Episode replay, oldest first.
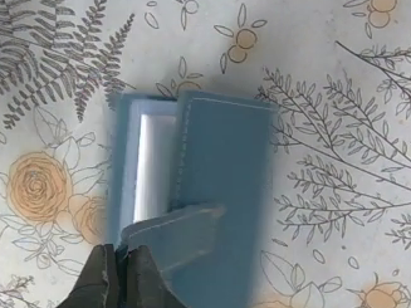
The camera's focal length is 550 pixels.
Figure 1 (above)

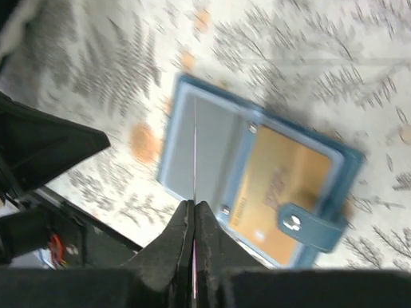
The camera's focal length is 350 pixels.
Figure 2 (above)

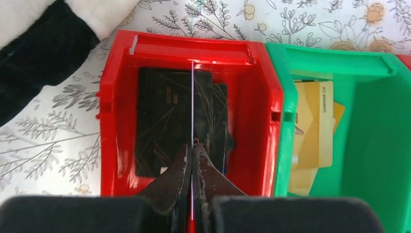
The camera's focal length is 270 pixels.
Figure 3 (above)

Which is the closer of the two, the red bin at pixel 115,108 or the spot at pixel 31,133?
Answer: That's the red bin at pixel 115,108.
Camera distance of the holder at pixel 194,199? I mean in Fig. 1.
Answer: The camera is 20.3 cm from the holder at pixel 194,199.
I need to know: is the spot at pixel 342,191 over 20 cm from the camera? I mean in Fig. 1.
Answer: Yes.
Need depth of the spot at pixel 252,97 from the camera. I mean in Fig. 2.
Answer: Depth: 25.2 cm.
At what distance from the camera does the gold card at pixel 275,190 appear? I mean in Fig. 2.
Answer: Close to 23.8 cm.
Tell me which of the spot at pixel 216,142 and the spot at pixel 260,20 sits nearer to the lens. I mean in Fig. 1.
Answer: Going with the spot at pixel 216,142.
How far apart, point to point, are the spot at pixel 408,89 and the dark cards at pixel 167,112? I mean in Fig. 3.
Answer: Roughly 19.9 cm in a straight line.
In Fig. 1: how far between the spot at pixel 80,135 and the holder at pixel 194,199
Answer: Approximately 10.7 cm.
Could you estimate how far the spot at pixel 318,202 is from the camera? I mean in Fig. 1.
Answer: It's roughly 26.4 cm from the lens.
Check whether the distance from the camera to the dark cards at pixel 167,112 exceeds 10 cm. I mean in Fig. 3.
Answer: Yes.
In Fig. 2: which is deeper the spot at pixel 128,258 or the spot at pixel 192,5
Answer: The spot at pixel 128,258, by depth.
